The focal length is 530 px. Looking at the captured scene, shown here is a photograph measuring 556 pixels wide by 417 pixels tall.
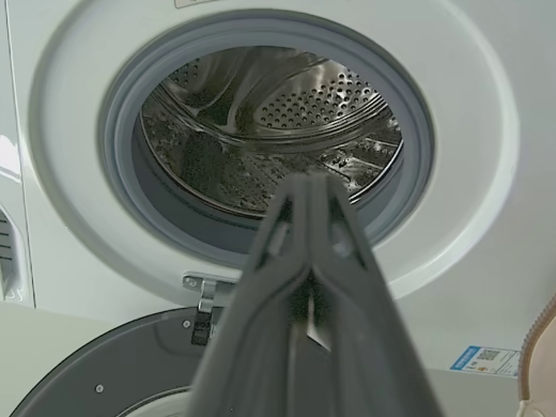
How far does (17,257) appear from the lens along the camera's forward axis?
25.09 inches

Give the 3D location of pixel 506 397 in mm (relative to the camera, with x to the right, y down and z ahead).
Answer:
(374, 309, 878)

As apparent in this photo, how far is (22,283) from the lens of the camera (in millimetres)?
669

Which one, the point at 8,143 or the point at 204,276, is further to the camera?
the point at 204,276

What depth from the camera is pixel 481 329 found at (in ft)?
2.32

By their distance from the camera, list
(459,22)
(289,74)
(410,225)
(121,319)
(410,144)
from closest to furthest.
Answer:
(459,22), (410,144), (410,225), (121,319), (289,74)

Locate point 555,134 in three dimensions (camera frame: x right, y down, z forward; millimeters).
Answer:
(261, -70, 483)

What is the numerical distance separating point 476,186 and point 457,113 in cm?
9.7

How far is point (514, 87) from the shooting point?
1.471ft

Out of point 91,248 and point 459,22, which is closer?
point 459,22

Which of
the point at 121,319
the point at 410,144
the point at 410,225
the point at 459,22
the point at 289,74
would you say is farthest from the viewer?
the point at 289,74

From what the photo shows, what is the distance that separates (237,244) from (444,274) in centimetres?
25.1

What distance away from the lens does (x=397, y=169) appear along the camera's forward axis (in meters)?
0.58

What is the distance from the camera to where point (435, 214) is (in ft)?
1.92

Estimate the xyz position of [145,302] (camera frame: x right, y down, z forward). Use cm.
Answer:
(-16.7, 11.6, 68.6)

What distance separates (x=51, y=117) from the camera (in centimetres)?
50.4

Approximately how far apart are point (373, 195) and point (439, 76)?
0.19m

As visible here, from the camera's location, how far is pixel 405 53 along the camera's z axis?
0.45 meters

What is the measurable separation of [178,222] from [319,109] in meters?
0.41

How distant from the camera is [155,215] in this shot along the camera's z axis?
609 millimetres

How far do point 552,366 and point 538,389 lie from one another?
1.24 inches

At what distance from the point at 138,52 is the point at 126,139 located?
99 millimetres
